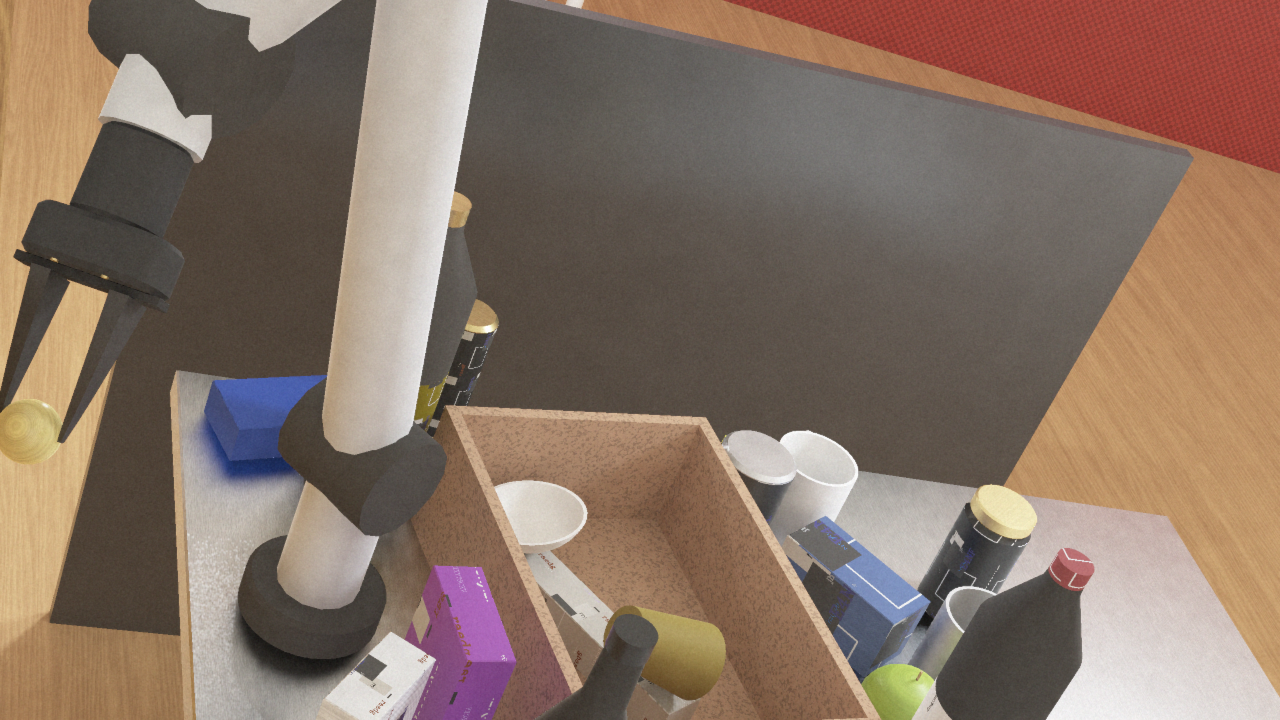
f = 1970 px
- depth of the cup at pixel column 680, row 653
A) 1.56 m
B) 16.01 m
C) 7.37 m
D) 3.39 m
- A) 1.56 m
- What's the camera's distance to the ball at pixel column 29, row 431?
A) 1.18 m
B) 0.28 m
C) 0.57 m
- A) 1.18 m
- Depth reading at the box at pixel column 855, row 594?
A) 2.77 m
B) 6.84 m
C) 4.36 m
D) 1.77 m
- D) 1.77 m
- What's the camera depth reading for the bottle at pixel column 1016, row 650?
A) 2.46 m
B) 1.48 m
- B) 1.48 m
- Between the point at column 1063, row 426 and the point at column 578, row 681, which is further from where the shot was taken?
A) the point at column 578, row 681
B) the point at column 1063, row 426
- B) the point at column 1063, row 426
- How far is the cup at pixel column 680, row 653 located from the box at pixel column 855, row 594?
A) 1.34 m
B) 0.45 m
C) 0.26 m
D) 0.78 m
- C) 0.26 m
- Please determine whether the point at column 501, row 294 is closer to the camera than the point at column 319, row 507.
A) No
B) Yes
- A) No
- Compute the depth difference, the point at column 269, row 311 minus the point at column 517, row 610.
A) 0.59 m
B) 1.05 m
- A) 0.59 m
